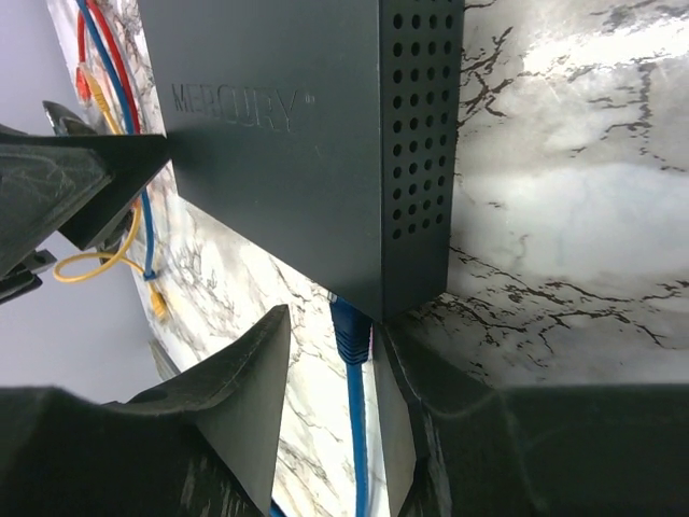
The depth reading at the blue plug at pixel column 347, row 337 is 15 cm.
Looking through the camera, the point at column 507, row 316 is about 11 cm away.
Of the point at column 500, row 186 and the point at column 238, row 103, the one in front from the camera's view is the point at column 500, row 186.
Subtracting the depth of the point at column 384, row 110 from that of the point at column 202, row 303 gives 27 cm.
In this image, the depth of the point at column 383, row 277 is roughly 10 cm.
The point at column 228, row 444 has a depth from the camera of 7 cm.
